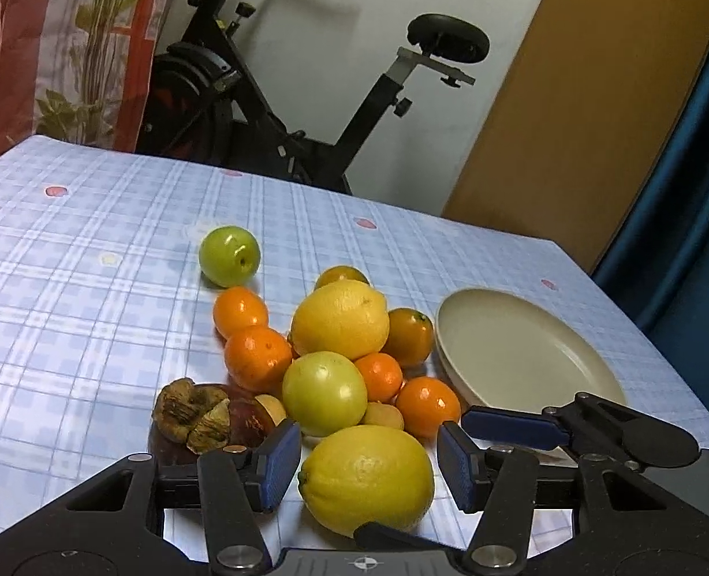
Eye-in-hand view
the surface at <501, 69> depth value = 48 inches.
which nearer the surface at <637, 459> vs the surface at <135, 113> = The surface at <637, 459>.
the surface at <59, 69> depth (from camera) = 28 inches.
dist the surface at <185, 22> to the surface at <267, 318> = 57 inches.
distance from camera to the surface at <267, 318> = 11 inches.
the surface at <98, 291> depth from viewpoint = 11 inches.
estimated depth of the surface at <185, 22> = 48 inches.
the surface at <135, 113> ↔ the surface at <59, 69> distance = 13 inches.
